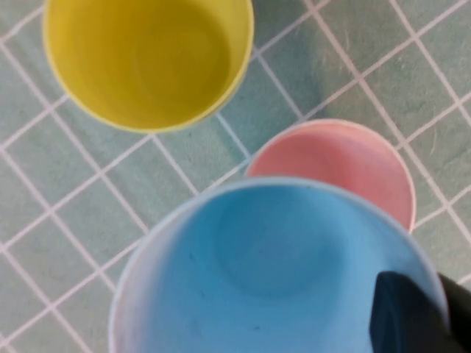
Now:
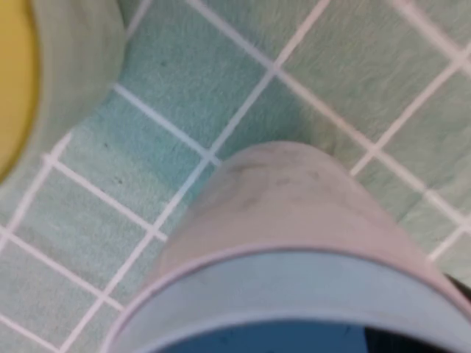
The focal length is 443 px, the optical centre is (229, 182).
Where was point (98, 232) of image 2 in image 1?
[163, 189]
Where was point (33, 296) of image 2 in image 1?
[100, 221]
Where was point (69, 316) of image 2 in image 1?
[119, 242]
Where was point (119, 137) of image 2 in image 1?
[200, 132]
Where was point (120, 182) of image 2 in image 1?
[189, 159]
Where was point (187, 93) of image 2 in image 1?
[250, 118]
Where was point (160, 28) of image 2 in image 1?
[248, 77]
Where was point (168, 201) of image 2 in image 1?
[215, 180]
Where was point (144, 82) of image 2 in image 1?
[227, 104]
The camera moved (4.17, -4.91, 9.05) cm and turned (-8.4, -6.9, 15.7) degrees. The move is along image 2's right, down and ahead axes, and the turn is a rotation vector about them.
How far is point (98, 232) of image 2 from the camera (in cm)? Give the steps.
Match in image 1: (163, 189)
Lens distortion: small
Corrected for the turn = (163, 189) rotated by (8.4, 6.9, -15.7) degrees = (212, 135)
Shift in x = 212 - 98 = 114 px
Pixels from centre = 212 - 229 = -17 px
Depth = (focal length * move right - pixels from centre * move ahead) / shift = (443 * 4.17 - (-17) * 9.05) / 114 = (1847.31 - (-153.85)) / 114 = 2001.16 / 114 = 17.6 cm
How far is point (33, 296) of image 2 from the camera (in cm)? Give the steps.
Match in image 1: (100, 221)
Lens distortion: small
Corrected for the turn = (100, 221) rotated by (8.4, 6.9, -15.7) degrees = (162, 182)
Shift in x = 162 - 33 = 129 px
Pixels from centre = 162 - 229 = -67 px
Depth = (focal length * move right - pixels from centre * move ahead) / shift = (443 * 4.17 - (-67) * 9.05) / 129 = (1847.31 - (-606.35)) / 129 = 2453.66 / 129 = 19.0 cm
